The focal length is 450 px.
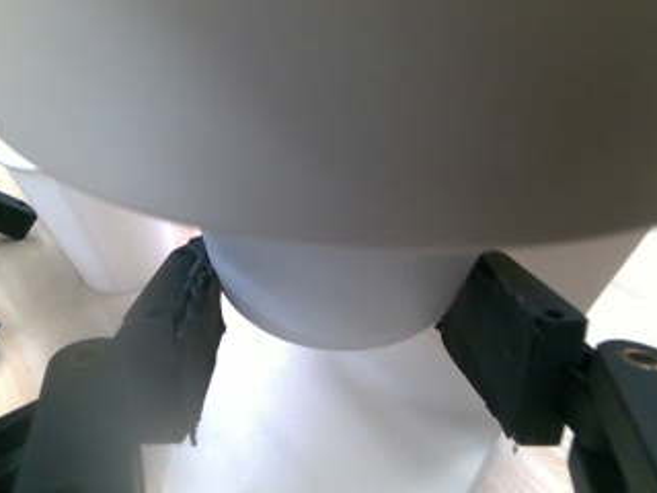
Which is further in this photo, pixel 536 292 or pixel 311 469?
pixel 311 469

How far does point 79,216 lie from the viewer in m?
0.194

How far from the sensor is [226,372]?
20.1 centimetres

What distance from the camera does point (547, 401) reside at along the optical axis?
7.7cm

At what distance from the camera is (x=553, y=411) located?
7.8cm

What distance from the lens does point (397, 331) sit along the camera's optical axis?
3.39 inches

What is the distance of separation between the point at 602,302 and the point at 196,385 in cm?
24.7

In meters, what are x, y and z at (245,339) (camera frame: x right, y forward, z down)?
(-0.041, 0.216, 0.046)

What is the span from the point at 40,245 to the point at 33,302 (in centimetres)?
4.9

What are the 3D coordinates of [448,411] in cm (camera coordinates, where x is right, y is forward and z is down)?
(5.1, 19.4, 7.0)

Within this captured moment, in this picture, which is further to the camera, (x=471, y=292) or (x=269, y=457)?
(x=269, y=457)

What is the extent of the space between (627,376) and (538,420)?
0.020m

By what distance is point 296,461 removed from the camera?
17.4cm

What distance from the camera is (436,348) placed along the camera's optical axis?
0.214 meters

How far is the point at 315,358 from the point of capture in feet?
0.686

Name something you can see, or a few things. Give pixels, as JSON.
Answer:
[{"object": "lowest cup", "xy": [331, 278]}]

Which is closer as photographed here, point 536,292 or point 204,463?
point 536,292

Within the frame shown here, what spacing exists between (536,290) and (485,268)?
0.010 meters
